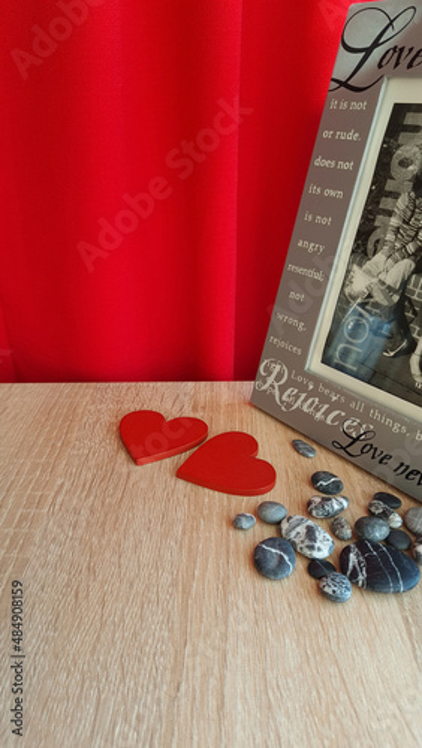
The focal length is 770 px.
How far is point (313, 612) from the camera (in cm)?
40.2
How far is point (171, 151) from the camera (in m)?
0.55
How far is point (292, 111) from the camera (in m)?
0.54
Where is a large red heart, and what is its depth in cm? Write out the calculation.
Location: (229, 466)
Endpoints: (186, 461), (274, 471)
Apparent size = sqrt((274 - 186)^2 + (471 - 461)^2) = 89 px
True size: about 5.7 cm
Depth = focal length * true size / apparent size = 770 * 5.7 / 89 = 49.3 cm
